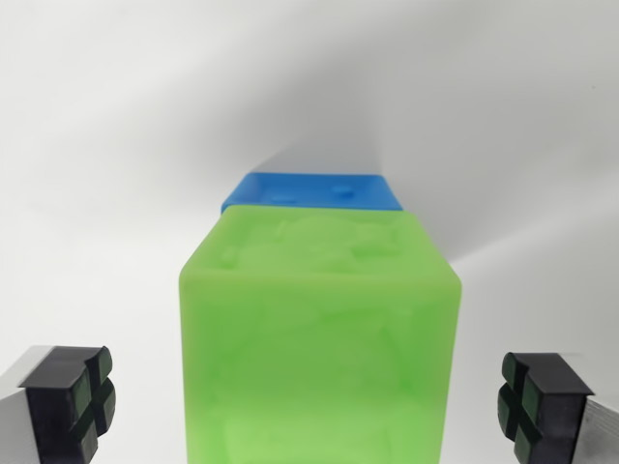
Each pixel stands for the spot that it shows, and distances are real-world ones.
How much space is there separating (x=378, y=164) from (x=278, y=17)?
0.214ft

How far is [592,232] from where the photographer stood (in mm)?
200

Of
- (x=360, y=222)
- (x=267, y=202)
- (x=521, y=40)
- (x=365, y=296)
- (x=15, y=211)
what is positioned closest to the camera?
(x=365, y=296)

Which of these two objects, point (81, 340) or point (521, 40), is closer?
point (521, 40)

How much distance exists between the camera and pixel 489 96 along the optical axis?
0.604ft

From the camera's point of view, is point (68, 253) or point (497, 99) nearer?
point (497, 99)

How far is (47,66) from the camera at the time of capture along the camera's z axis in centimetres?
18.3

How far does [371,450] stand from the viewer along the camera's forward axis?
0.104 metres

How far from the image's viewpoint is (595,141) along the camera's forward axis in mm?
189

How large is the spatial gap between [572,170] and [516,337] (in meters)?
0.075

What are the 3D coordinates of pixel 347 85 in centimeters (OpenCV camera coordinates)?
(1.1, -5.5, 18.4)

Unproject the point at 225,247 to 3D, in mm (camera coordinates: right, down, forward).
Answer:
(-20, 3, 109)

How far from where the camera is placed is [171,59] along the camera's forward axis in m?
0.182

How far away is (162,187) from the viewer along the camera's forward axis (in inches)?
7.74

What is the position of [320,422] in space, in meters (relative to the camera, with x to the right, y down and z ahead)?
(0.001, 0.040, 0.102)

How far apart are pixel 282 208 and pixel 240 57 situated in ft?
0.234

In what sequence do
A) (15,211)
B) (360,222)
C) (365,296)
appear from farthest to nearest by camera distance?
(15,211) > (360,222) > (365,296)

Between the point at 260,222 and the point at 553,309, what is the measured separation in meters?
0.146

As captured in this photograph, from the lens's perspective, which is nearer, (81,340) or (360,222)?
(360,222)

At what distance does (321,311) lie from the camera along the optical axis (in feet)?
0.314

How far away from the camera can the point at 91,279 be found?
209 mm

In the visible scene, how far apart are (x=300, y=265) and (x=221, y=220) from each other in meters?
0.038

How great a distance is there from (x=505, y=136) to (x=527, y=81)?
0.82 inches
